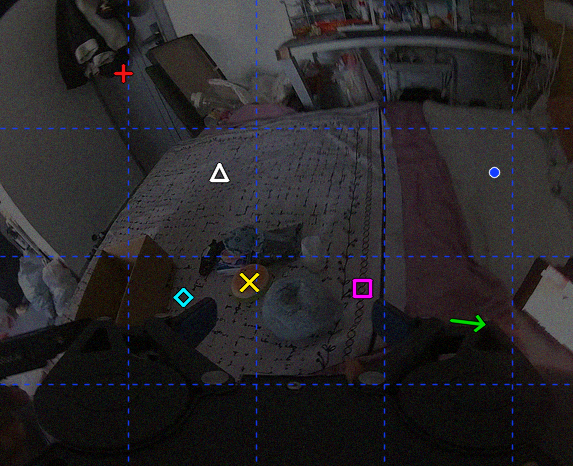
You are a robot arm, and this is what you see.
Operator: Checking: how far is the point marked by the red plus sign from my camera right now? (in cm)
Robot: 116.1 cm
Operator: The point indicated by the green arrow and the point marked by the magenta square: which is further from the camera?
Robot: the point marked by the magenta square
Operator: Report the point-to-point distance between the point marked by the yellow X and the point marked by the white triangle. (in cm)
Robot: 40.4 cm
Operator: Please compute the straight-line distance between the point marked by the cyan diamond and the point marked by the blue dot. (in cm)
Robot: 65.9 cm
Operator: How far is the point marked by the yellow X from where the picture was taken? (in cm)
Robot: 37.3 cm
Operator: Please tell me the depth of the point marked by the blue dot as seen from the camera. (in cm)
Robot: 43.7 cm
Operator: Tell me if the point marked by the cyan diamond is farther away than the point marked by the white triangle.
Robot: no
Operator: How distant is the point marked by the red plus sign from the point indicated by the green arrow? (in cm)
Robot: 186.5 cm
